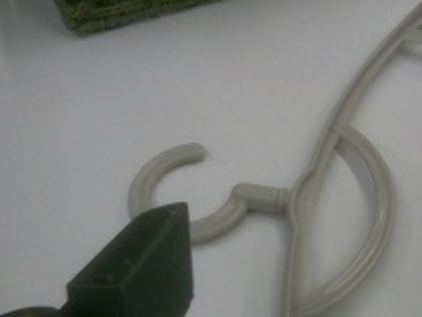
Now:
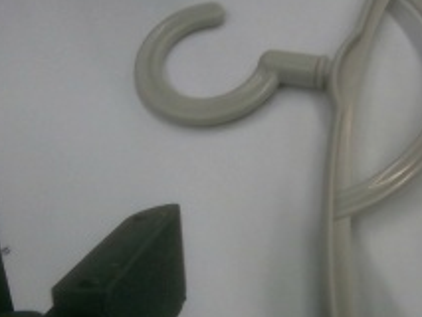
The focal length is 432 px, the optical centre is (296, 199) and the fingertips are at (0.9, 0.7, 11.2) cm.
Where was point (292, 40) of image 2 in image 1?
[258, 176]
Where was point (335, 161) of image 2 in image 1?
[293, 274]
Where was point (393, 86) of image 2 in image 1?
[340, 210]
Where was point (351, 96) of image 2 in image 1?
[306, 218]
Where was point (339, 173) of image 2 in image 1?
[297, 284]
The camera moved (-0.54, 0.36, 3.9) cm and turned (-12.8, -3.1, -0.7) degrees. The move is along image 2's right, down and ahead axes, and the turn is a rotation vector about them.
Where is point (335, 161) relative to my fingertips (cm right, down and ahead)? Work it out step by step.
Match in image 1: (293, 274)
Lens distortion: small
Without the rotation = (293, 274) rotated by (12.8, 3.1, 0.7) degrees = (316, 177)
Disparity in x = 316 - 335 = -19 px
Pixels from centre = 316 - 296 = 20 px
Depth = (focal length * move right - pixels from centre * move ahead) / disparity = (432 * (-0.54) - 20 * 3.9) / (-19) = (-233.28 - 78) / (-19) = -311.28 / (-19) = 16.4 cm
Right of the camera = (x - centre x) * depth / focal length = (335 - 296) * 16.4 / 432 = 1.5 cm
Down from the camera = (y - centre y) * depth / focal length = (161 - 199) * 16.4 / 432 = -1.4 cm
Offset = (right, down, depth) - fingertips = (1.5, -1.4, 16.4) - (0.9, 0.7, 11.2) = (0.6, -2.1, 5.2) cm
Between the fingers? no
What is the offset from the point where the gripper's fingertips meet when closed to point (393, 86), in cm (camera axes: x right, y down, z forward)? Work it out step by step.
Match in image 1: (340, 210)
Lens distortion: small
Without the rotation = (340, 210) rotated by (12.8, 3.1, 0.7) degrees = (365, 113)
Disparity in x = 365 - 393 = -28 px
Pixels from centre = 365 - 296 = 69 px
Depth = (focal length * move right - pixels from centre * move ahead) / disparity = (432 * (-0.54) - 69 * 3.9) / (-28) = (-233.28 - 269.1) / (-28) = -502.38 / (-28) = 17.9 cm
Right of the camera = (x - centre x) * depth / focal length = (393 - 296) * 17.9 / 432 = 4.0 cm
Down from the camera = (y - centre y) * depth / focal length = (86 - 199) * 17.9 / 432 = -4.7 cm
Offset = (right, down, depth) - fingertips = (4.0, -4.7, 17.9) - (0.9, 0.7, 11.2) = (3.1, -5.4, 6.7) cm
Between the fingers? no
